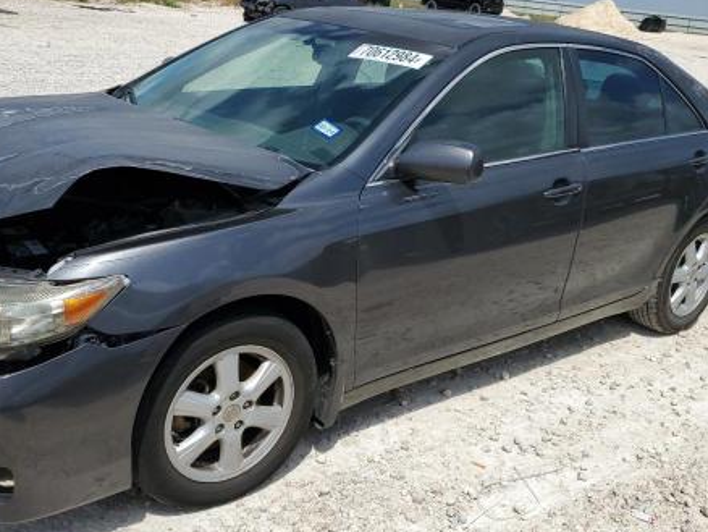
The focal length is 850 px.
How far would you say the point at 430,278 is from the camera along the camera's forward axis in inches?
135

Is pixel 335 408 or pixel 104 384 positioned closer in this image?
pixel 104 384

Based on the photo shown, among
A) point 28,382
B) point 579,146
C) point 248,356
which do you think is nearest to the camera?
point 28,382

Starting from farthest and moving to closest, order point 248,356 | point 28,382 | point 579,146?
1. point 579,146
2. point 248,356
3. point 28,382

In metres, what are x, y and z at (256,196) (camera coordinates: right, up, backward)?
(-0.35, 0.25, -3.03)

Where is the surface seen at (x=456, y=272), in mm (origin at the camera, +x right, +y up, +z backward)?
(422, -27, -3521)

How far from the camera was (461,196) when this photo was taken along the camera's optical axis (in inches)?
137

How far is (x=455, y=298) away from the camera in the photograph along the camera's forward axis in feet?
11.7

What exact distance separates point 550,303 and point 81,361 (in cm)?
236

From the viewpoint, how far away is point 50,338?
2.46 m

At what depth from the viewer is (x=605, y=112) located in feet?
13.8

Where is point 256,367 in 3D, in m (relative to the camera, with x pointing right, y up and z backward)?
(-0.35, -0.36, -3.02)

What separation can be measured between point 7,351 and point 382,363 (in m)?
1.49

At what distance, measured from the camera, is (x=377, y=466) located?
3460 millimetres

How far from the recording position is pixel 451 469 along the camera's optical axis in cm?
352

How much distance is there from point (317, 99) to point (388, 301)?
93cm

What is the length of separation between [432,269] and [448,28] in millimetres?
1182

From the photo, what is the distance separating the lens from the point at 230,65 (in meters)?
4.06

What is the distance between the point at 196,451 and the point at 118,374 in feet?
1.60

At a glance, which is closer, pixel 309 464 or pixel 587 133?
pixel 309 464

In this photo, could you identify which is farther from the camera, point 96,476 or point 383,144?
point 383,144

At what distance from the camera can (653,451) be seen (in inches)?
152

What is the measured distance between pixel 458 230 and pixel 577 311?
3.78ft
